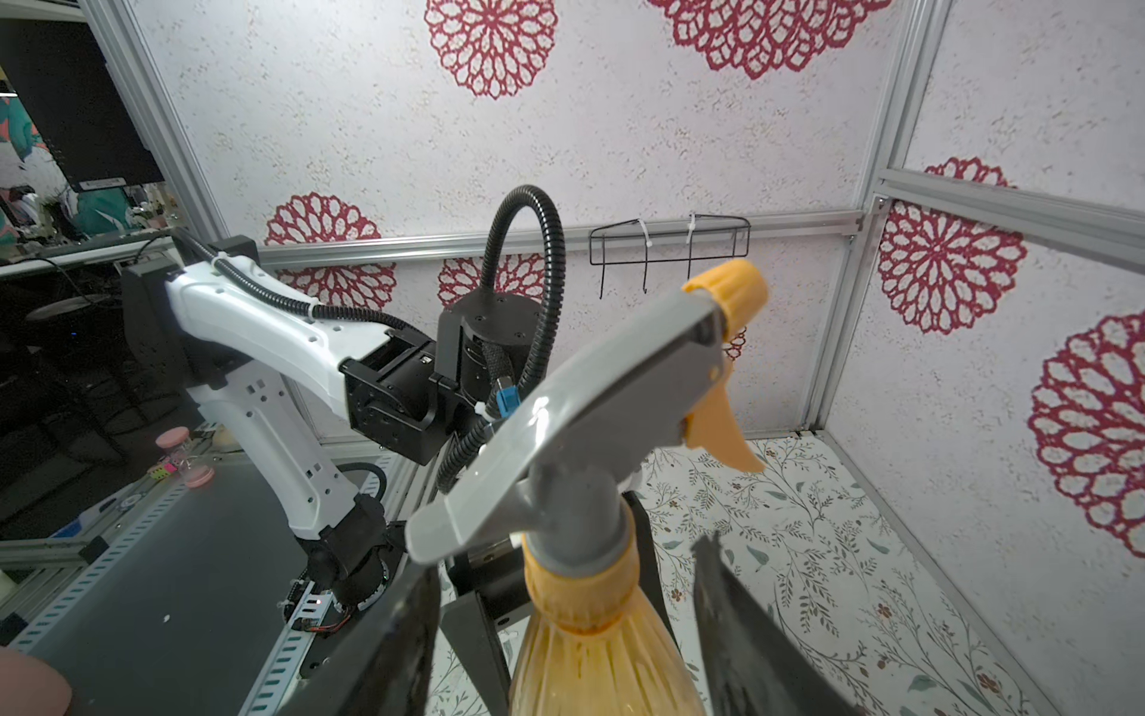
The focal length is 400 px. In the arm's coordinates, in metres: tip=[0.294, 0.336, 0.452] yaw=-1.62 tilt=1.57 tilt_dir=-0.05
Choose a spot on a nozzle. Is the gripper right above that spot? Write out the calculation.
Nozzle: at (607, 397)
Going straight down, the gripper lands at: (570, 578)
Offset right in the image ≈ 0.010 m
Offset up in the image ≈ 0.009 m
Image right, in the arm's axes = (cos(yaw), sin(yaw)) = (cos(-1.62), sin(-1.62)) = (-0.049, -0.999)
Image up, in the arm's axes = (-sin(yaw), cos(yaw)) = (0.999, -0.049)
Move = offset right · image right + offset up · image up = 0.010 · (-0.049, -0.999) + 0.009 · (0.999, -0.049) = (0.009, -0.010) m
Target = tip + move = (0.294, 0.336) + (0.009, -0.010) = (0.303, 0.326) m
Distance to move = √(0.009² + (-0.010)²) = 0.013 m
Lined up (within 0.02 m)? 0.013 < 0.02, so yes
